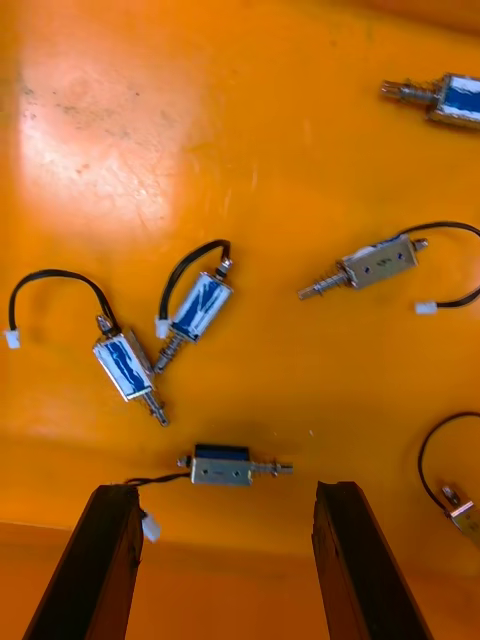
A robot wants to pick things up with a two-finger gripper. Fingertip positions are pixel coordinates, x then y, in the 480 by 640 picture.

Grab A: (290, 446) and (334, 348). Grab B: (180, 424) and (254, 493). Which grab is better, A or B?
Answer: B

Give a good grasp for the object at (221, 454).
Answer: [[232, 490], [239, 427]]

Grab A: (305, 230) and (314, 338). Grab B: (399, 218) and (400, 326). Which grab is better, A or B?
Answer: A

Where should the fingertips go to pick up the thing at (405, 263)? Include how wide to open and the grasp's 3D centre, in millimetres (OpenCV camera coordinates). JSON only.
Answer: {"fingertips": [[335, 231], [361, 306]], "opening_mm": 37, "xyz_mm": [54, -18, 180]}

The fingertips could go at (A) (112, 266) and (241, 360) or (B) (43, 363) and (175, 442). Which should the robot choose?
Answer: A

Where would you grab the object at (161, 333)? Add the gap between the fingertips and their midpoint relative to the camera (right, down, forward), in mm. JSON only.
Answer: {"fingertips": [[81, 290], [220, 348]], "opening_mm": 68, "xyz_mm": [-35, 4, 179]}

